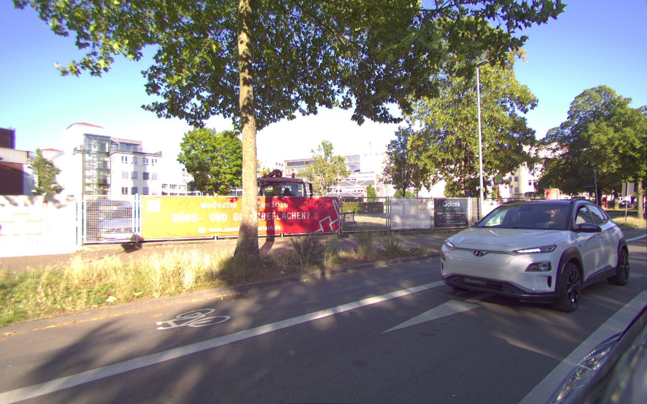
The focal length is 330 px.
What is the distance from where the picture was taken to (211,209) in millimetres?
12245

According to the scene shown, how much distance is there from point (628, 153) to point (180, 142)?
38.6 metres

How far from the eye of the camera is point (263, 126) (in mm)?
12772

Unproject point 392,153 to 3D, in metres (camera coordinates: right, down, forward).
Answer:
(7.27, -4.28, 33.44)

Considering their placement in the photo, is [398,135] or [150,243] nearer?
[150,243]

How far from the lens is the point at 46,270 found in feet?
21.9

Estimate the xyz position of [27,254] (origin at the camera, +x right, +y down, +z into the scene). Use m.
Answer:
(-8.62, 1.61, 9.89)

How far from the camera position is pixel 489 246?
481 cm

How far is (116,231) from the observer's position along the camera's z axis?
11.3 m

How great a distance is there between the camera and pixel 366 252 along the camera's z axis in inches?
357

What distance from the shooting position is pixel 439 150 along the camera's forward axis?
20.6 metres

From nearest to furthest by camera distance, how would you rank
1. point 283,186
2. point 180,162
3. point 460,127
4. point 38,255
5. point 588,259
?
1. point 588,259
2. point 38,255
3. point 283,186
4. point 460,127
5. point 180,162

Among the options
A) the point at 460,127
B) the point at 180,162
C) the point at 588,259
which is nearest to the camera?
the point at 588,259

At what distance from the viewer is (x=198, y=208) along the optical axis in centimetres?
1204

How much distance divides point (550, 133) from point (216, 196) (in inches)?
1924

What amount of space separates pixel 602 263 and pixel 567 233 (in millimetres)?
1271

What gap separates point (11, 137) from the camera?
48436mm

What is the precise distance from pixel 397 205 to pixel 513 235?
423 inches

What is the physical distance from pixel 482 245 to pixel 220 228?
31.4 ft

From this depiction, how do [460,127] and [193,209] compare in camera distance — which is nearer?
[193,209]

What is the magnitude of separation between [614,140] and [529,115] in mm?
9987

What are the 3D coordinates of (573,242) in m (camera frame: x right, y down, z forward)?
(3.52, 0.60, 4.64)

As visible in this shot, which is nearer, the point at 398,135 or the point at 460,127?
the point at 460,127
